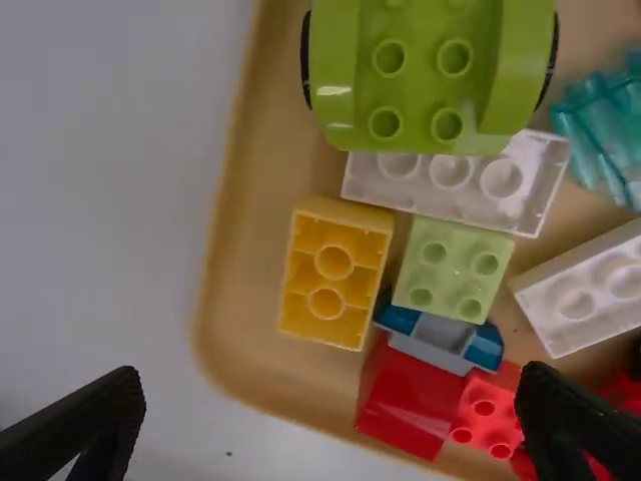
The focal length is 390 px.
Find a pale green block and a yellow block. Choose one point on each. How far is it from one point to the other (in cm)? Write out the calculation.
Pale green block: at (455, 269), depth ≈ 13.6 cm
Yellow block: at (336, 273), depth ≈ 13.9 cm
Difference across the image ≈ 4.2 cm
Depth difference = 13.9 − 13.6 = 0.3 cm
Distance = √(difference across the image² + depth difference²) = √(4.2² + 0.3²) = 4.2 cm
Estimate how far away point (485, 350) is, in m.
0.153
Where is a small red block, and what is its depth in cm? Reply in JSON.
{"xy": [488, 413], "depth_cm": 15.5}
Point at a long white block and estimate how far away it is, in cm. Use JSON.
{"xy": [457, 181], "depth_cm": 13.0}
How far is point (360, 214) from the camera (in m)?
0.138
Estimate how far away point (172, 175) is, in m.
0.161
